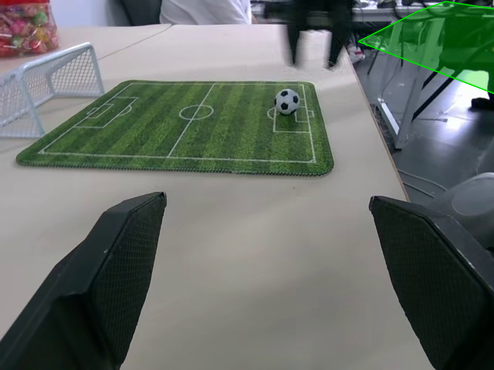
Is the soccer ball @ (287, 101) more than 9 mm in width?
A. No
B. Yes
B
